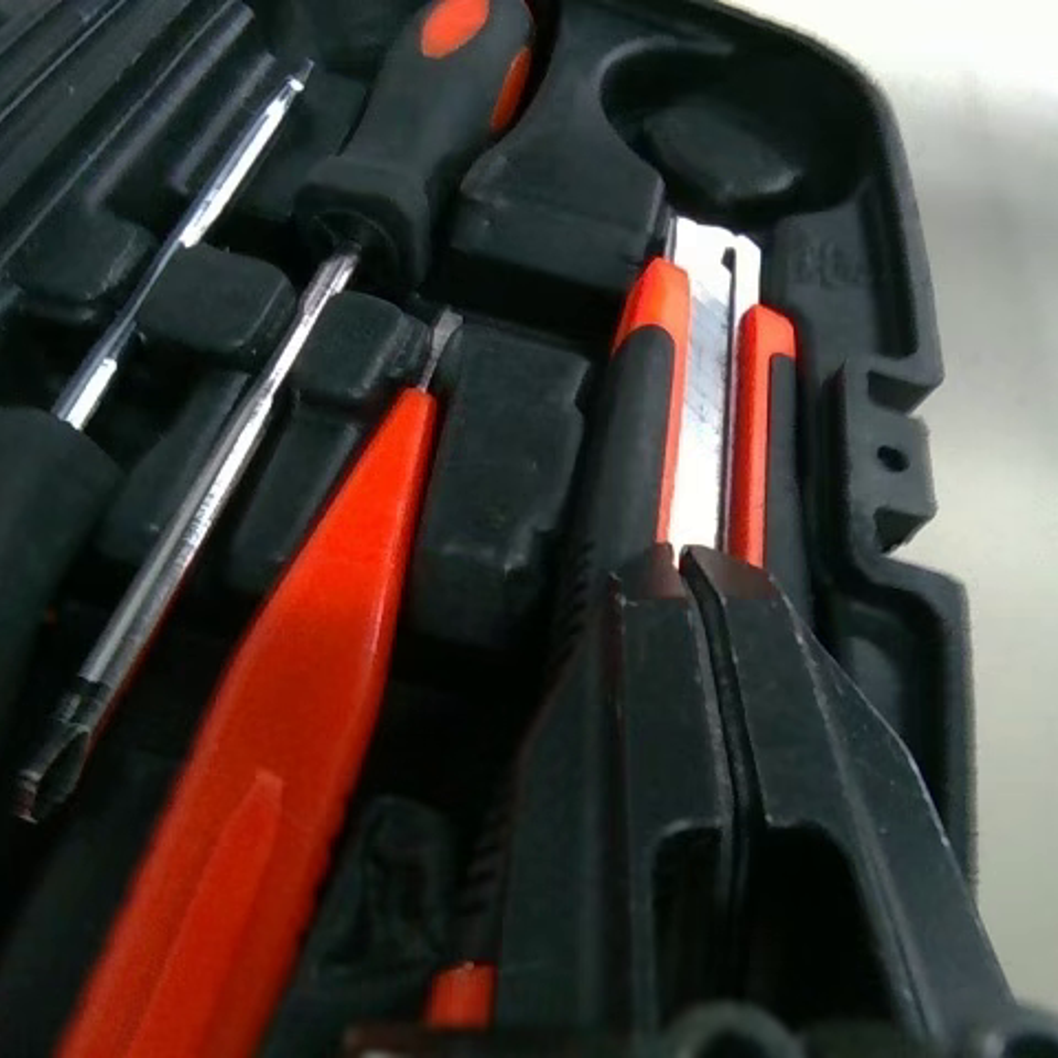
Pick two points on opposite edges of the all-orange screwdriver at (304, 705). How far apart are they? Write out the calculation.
Real size ~ 1.7 cm
Edge pixels: (228, 672), (371, 735)
Size in pixels = sqrt((371 - 228)**2 + (735 - 672)**2) = 156 px
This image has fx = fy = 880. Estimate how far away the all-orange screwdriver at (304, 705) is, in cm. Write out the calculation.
Distance from the camera = focal length * real size / size in pixels = 880 * 1.7 / 156 = 9.6 cm
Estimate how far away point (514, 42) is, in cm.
17.3
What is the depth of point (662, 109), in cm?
18.4
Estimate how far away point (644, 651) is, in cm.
7.0
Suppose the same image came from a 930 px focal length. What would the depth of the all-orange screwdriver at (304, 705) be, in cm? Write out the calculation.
Distance from the camera = focal length * real size / size in pixels = 930 * 1.7 / 156 = 10.1 cm
